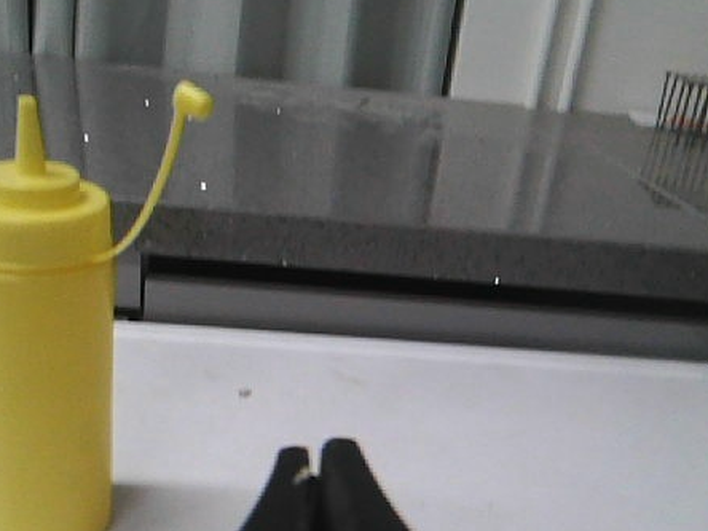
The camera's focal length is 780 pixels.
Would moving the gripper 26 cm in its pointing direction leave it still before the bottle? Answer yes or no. no
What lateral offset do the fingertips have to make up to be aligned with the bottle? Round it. Should be 11 cm to the left.
